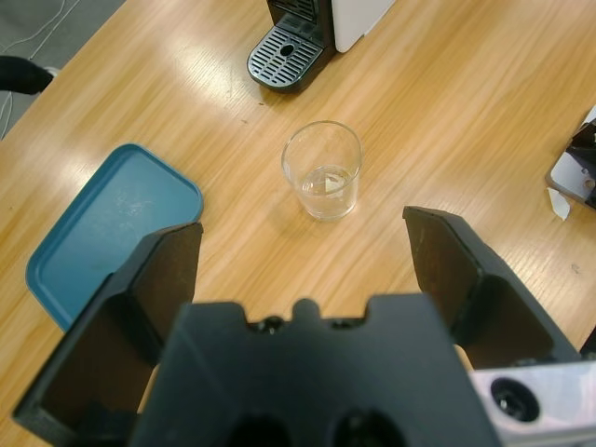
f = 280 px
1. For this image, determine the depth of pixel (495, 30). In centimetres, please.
~32.9 centimetres
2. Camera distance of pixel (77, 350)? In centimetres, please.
~6.0 centimetres
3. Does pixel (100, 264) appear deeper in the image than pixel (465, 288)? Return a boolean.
true
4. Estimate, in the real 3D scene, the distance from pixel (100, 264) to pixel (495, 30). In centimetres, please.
~57.5 centimetres
